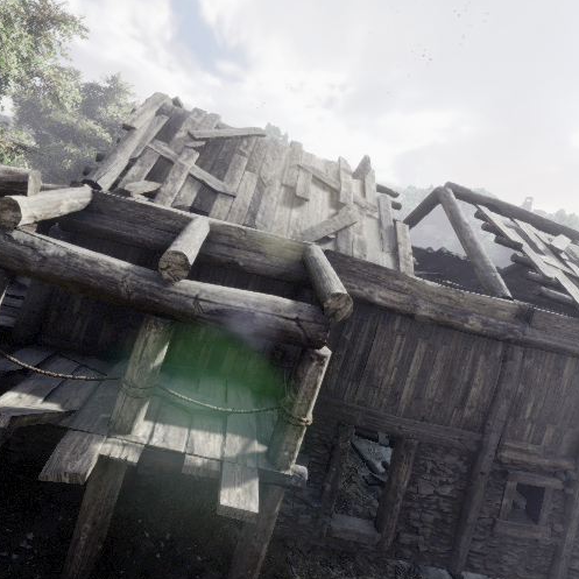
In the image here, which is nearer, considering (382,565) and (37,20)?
(382,565)

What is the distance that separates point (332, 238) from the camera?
8.73 m

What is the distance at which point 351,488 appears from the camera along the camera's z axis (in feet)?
37.7

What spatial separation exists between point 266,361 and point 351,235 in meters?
3.70

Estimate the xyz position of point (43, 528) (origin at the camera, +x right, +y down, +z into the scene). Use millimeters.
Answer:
(-4120, 3982, 6125)

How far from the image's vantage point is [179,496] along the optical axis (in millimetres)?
6970

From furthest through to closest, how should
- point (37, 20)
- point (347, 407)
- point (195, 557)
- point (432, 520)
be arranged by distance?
point (37, 20) > point (432, 520) > point (347, 407) > point (195, 557)

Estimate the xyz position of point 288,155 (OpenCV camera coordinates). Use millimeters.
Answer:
(-55, -3861, 10577)

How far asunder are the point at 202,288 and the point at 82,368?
123 inches

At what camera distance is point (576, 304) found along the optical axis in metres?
8.85

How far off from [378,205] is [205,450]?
308 inches

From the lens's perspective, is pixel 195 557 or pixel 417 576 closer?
pixel 195 557

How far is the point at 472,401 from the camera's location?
8336 millimetres

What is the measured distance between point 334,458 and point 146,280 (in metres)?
5.54

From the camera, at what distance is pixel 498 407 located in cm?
832

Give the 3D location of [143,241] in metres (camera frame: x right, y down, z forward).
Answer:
(-2.73, -0.90, 6.77)

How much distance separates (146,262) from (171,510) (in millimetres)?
4464

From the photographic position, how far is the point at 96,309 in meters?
6.91

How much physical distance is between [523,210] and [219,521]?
1275cm

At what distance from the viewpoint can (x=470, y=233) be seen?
10469 millimetres

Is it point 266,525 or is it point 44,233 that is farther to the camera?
point 44,233

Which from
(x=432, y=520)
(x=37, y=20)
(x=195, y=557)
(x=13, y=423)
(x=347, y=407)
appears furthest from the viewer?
(x=37, y=20)

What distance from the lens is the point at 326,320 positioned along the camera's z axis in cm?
524
